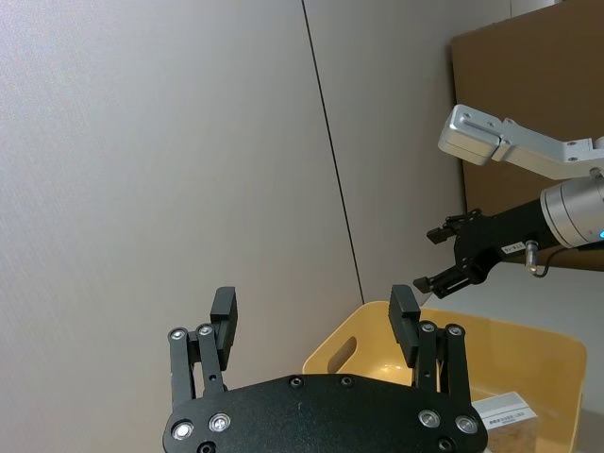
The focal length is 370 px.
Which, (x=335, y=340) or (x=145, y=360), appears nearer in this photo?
(x=145, y=360)

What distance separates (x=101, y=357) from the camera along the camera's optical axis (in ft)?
1.06

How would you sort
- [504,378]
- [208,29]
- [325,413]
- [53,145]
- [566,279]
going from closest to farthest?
[325,413]
[53,145]
[208,29]
[504,378]
[566,279]

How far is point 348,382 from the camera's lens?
0.441ft

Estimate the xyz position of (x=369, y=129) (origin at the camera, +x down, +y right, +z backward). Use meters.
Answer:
(-0.159, 0.111, -0.601)

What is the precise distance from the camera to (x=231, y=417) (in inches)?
4.77

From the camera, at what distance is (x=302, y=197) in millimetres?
498

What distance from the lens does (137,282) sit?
343 millimetres

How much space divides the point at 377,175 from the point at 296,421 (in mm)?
548

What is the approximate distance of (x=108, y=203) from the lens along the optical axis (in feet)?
1.05

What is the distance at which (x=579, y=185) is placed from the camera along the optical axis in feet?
1.01

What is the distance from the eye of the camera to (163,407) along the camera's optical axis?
1.213 ft

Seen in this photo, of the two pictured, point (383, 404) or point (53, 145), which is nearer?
point (383, 404)

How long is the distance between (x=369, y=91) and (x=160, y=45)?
0.35 metres

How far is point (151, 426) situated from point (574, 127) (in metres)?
0.84

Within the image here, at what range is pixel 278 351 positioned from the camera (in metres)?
0.48

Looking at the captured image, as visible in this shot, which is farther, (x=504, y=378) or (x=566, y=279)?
(x=566, y=279)

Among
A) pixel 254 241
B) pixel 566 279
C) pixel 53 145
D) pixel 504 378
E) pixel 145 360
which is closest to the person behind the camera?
pixel 53 145

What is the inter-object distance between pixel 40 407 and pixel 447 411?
0.32m

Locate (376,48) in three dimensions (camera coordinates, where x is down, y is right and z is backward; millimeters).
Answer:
(-292, 122, -600)

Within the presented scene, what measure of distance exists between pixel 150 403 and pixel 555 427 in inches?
18.93

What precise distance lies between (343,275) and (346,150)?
0.625 ft

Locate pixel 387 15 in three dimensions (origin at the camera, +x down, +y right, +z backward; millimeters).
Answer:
(-355, 144, -615)
